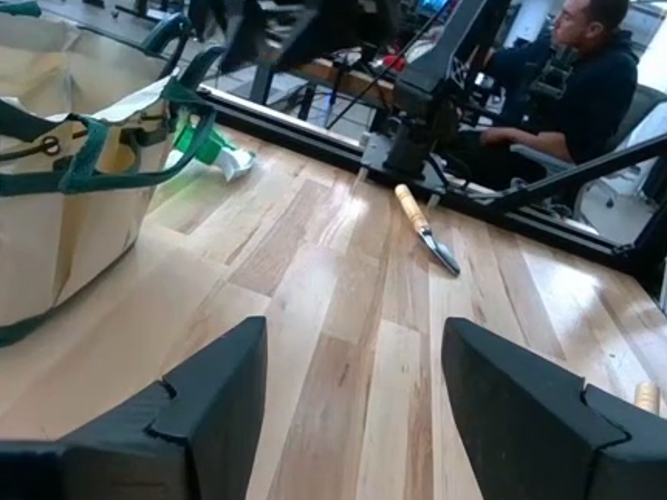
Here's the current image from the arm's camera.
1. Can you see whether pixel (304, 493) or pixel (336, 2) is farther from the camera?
Pixel (336, 2)
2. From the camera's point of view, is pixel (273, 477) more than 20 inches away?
Nope
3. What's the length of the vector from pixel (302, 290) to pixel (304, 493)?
7.6 inches
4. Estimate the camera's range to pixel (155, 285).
14.4 inches
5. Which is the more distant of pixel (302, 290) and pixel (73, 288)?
Pixel (302, 290)
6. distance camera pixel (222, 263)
16.6 inches
